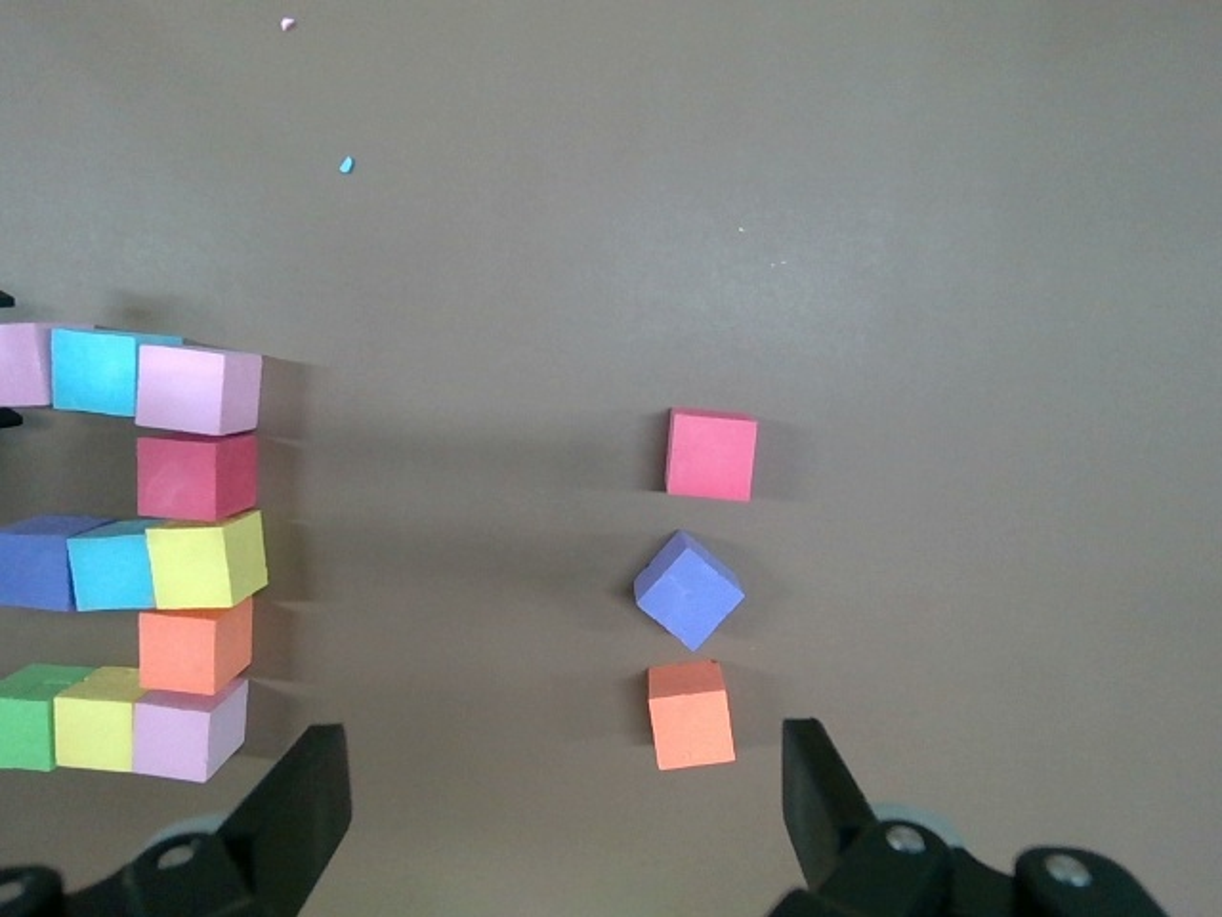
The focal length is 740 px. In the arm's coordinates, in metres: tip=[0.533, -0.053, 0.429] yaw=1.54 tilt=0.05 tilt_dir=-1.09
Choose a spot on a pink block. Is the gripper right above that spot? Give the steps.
Pink block: pixel (711, 459)
Where the gripper would land: (620, 460)
Offset right in the picture ≈ 0.067 m
Offset up in the picture ≈ 0.008 m
Picture right, in the arm's axes = (cos(yaw), sin(yaw)) = (cos(1.54), sin(1.54)) = (0.031, 1.000)
Picture up, in the arm's axes = (-sin(yaw), cos(yaw)) = (-1.000, 0.031)
Move = offset right · picture right + offset up · picture up = 0.067 · (0.031, 1.000) + 0.008 · (-1.000, 0.031) = (-0.006, 0.067) m
Goal = tip + move = (0.533, -0.053) + (-0.006, 0.067) = (0.527, 0.014) m
Length of the move = √((-0.006)² + 0.067²) = 0.067 m
Lined up (within 0.02 m)? 0.067 ≥ 0.02, so no
